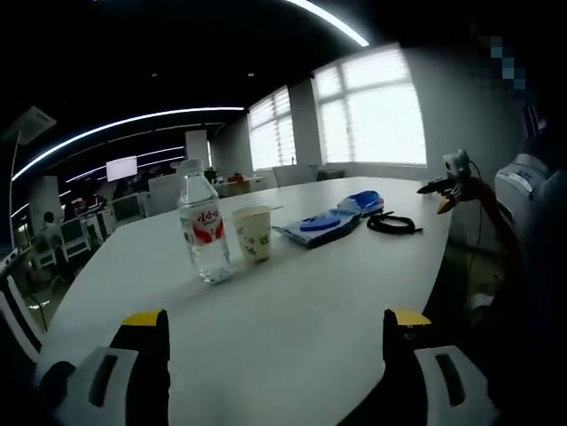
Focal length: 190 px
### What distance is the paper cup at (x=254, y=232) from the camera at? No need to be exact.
0.29m

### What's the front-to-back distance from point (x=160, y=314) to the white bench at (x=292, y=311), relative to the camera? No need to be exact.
0.11m

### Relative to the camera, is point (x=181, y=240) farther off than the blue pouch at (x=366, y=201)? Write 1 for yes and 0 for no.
0

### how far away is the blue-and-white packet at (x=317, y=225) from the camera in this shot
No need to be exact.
0.40m

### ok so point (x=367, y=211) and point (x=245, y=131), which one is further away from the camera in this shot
Point (x=245, y=131)

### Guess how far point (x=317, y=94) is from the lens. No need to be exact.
2.67m

